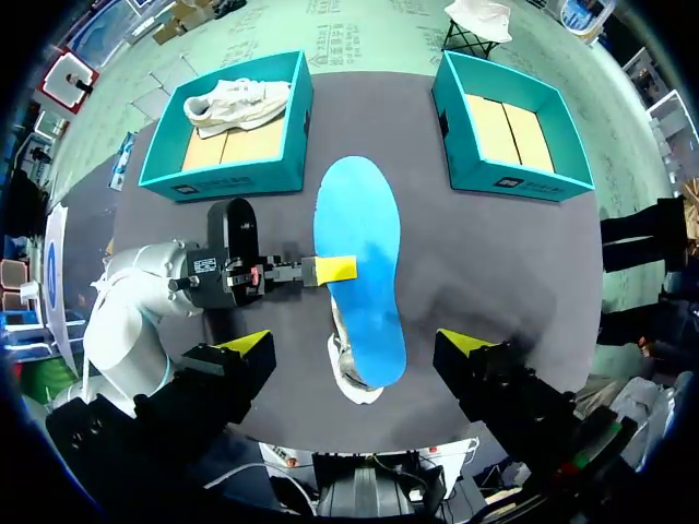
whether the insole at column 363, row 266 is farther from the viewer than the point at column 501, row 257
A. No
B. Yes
A
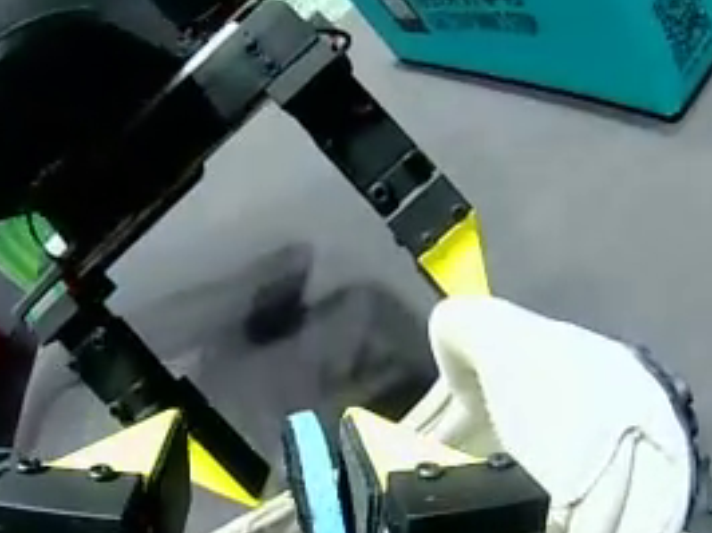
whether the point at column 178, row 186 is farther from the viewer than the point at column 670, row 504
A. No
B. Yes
B
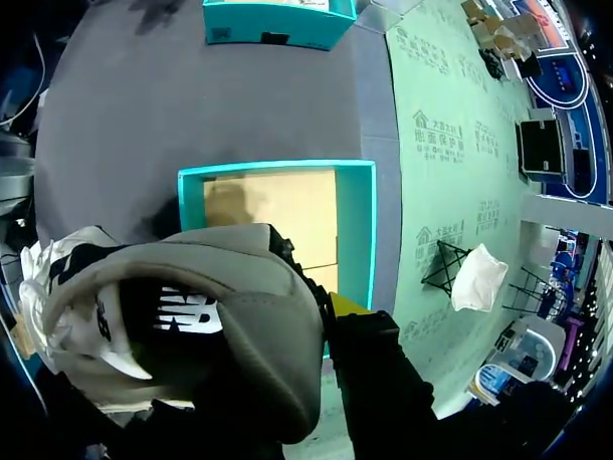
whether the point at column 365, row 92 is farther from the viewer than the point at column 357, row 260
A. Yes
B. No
A
